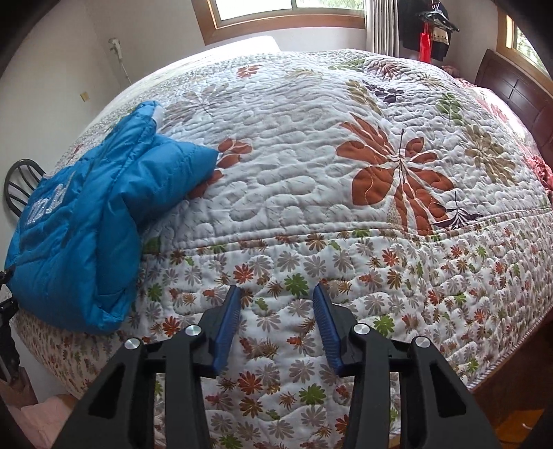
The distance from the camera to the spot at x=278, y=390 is ninety-two millimetres.
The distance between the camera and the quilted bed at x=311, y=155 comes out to one hundred seventy-one millimetres.
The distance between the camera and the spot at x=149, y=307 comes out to one hundred twenty-four millimetres.
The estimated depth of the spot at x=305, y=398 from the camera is eighty-eight millimetres.
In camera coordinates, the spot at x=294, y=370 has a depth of ninety-seven millimetres.
